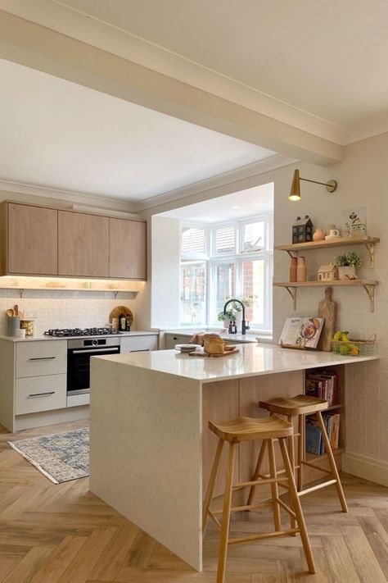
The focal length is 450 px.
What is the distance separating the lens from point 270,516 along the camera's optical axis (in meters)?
2.71

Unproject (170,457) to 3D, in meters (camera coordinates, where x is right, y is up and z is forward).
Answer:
(-0.12, -0.84, 2.31)

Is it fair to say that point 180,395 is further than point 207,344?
No

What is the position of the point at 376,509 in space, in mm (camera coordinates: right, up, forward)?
(1114, -1332, 2766)

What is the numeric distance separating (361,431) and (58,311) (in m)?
3.58

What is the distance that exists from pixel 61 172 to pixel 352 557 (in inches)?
159

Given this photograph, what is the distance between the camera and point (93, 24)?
2.13 meters

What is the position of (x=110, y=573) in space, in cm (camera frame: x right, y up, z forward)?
(-39, -132, 211)

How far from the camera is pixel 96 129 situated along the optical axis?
3.48 meters

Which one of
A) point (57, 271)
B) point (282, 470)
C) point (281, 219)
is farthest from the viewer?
point (57, 271)

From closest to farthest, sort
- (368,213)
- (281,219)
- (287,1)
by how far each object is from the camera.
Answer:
(287,1) < (368,213) < (281,219)

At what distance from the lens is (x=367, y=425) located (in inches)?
130

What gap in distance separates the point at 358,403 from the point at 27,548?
93.7 inches

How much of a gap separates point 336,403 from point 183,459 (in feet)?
5.53

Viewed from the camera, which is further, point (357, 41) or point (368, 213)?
point (368, 213)

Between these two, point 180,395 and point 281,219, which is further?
point 281,219

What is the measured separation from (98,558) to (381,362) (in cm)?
221

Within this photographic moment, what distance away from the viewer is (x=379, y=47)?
237cm

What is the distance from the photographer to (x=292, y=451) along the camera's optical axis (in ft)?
8.56

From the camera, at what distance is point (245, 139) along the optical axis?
3020 mm

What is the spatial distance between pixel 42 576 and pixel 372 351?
8.00ft

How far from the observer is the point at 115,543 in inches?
93.4

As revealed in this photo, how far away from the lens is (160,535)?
237cm
